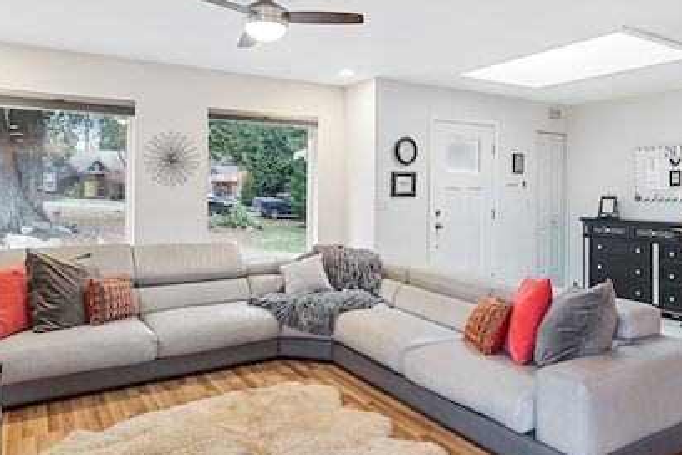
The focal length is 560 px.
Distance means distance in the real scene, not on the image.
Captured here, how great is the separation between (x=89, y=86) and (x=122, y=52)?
1.30 feet

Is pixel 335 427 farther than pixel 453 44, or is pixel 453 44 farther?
pixel 453 44

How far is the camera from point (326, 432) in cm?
287

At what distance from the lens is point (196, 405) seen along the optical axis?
10.5ft

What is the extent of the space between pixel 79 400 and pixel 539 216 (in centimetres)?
545

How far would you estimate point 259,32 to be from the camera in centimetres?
313

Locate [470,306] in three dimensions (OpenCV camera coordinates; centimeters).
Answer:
(88, 55, 379)

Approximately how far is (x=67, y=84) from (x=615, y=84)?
16.7 ft

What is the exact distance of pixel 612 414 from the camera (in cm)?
231

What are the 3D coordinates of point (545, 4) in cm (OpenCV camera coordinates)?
(121, -131, 341)

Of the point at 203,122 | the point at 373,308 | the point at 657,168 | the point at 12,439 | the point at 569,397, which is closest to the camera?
the point at 569,397

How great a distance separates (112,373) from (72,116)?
2305 millimetres

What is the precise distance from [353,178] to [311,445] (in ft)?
11.5

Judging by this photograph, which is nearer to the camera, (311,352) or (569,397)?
(569,397)

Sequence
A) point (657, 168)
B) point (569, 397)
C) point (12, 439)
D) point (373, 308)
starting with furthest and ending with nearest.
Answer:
point (657, 168) > point (373, 308) > point (12, 439) > point (569, 397)

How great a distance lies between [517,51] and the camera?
4445 millimetres

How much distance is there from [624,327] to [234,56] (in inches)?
138

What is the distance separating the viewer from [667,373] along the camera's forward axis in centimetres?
254

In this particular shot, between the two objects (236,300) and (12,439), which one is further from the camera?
(236,300)

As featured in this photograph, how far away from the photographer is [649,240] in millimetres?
5784

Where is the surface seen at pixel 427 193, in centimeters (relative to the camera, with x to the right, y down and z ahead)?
(90, -35, 591)

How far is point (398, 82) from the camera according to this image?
565cm

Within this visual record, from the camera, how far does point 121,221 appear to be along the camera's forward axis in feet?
16.2
